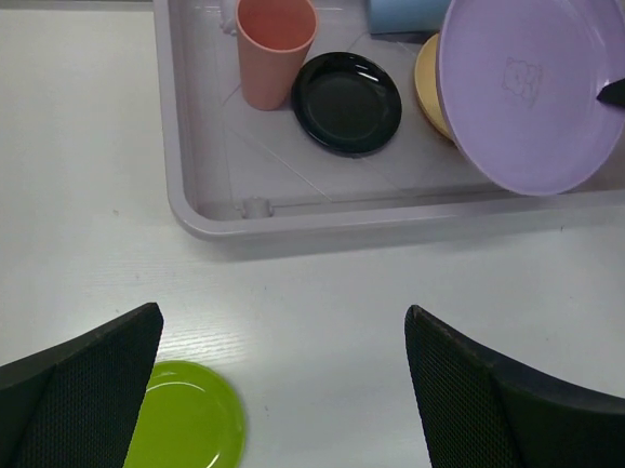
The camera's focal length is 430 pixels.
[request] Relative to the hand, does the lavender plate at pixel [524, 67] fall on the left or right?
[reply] I'd say right.
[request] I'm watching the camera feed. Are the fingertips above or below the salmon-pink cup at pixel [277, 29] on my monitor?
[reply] In the 2D image, the fingertips are below the salmon-pink cup at pixel [277, 29].
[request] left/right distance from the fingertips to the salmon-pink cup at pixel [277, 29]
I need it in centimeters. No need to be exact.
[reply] Something like 2 centimeters left.
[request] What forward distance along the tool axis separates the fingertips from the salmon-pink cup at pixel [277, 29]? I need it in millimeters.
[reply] Around 435 millimeters forward.
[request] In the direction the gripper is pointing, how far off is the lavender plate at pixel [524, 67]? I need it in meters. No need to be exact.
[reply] About 0.29 meters along the axis.
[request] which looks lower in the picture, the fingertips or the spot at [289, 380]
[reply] In the picture, the spot at [289, 380] appears lower than the fingertips.
